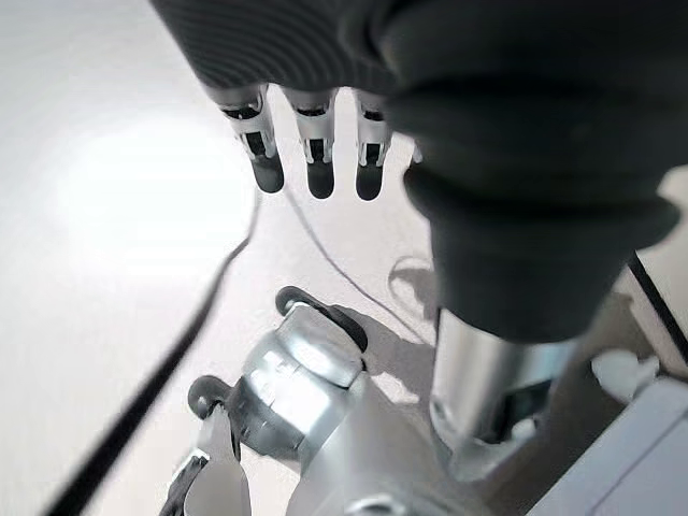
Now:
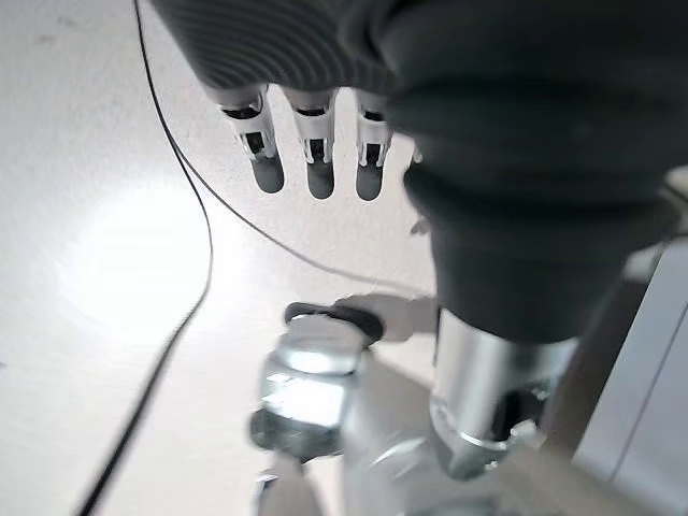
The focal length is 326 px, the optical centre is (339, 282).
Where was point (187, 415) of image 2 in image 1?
[146, 357]
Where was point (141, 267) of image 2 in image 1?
[164, 195]
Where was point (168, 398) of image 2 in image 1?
[134, 332]
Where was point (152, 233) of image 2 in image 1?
[188, 168]
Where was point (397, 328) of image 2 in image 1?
[382, 355]
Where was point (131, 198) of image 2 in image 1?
[183, 127]
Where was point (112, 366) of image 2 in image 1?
[93, 278]
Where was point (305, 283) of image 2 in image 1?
[314, 275]
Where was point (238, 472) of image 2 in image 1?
[171, 434]
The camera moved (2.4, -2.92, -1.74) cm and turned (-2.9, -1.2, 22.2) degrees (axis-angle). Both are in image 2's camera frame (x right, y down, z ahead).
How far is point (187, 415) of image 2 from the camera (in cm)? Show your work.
Match in image 1: (146, 357)
Lens distortion: small
With the camera's turn undone = (146, 357) rotated by (2.9, 1.2, -22.2) degrees = (196, 403)
Parallax in y = 403 - 415 = -12 px
Pixels from centre = 403 - 282 = 121 px
Depth = (focal length * move down - pixels from centre * move ahead) / parallax = (326 * (-2.92) - 121 * (-1.74)) / (-12) = (-951.92 - (-210.54)) / (-12) = -741.38 / (-12) = 61.8 cm
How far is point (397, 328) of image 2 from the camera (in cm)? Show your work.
Match in image 1: (382, 355)
Lens distortion: small
With the camera's turn undone = (382, 355) rotated by (2.9, 1.2, -22.2) degrees = (410, 316)
Parallax in x = 410 - 397 = 13 px
Pixels from centre = 410 - 339 = 71 px
Depth = (focal length * move right - pixels from centre * move ahead) / parallax = (326 * 2.4 - 71 * (-1.74)) / 13 = (782.4 - (-123.54)) / 13 = 905.94 / 13 = 69.7 cm
